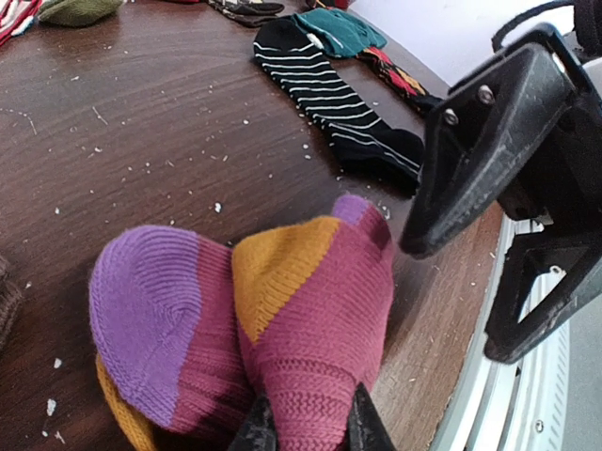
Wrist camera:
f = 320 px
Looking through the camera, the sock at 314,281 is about 3.5 in away.
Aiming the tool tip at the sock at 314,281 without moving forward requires 0.0 in to the right and 1.5 in up.
